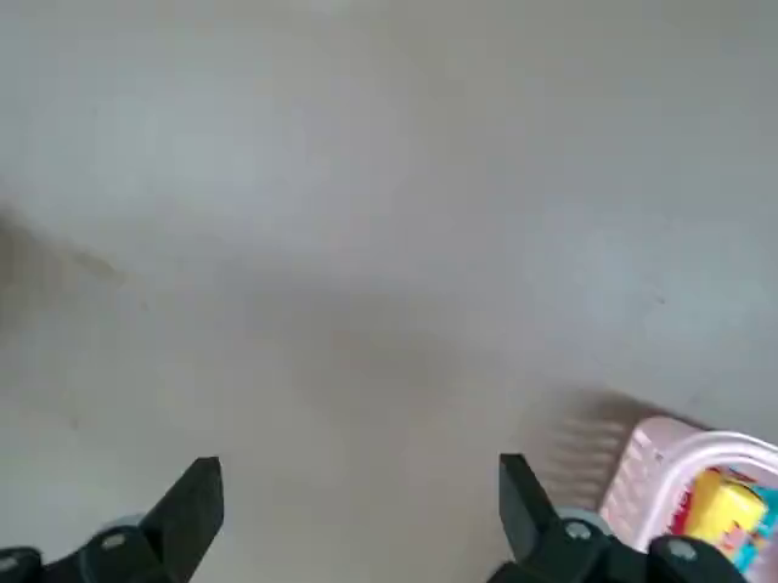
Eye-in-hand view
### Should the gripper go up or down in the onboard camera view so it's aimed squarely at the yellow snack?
Down

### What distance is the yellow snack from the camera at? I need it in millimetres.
About 364 mm

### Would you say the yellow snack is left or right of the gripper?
Right

